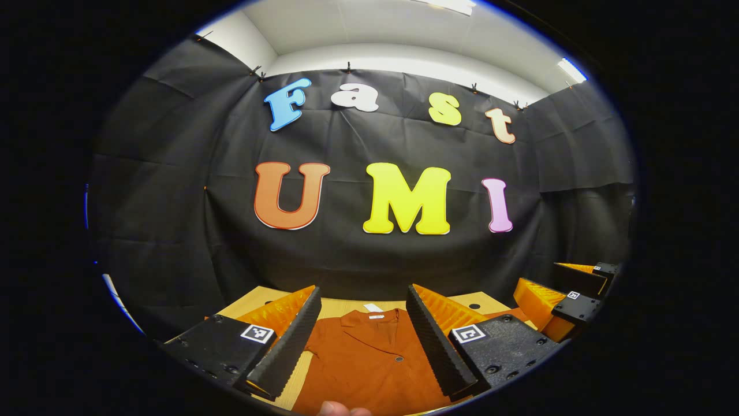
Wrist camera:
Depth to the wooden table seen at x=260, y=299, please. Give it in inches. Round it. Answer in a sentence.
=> The depth of the wooden table seen at x=260, y=299 is 24 inches.
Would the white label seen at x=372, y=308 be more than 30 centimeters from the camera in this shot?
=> yes
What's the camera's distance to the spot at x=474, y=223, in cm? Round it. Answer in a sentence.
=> The distance from the camera to the spot at x=474, y=223 is 69 centimeters.
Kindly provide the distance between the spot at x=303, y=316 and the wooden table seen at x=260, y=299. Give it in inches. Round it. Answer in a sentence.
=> The 3D distance between the spot at x=303, y=316 and the wooden table seen at x=260, y=299 comes to 29 inches.
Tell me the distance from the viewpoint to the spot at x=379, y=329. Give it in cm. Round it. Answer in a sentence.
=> Measured from the camera, the spot at x=379, y=329 is 49 centimeters away.
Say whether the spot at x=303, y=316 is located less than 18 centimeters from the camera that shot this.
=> yes
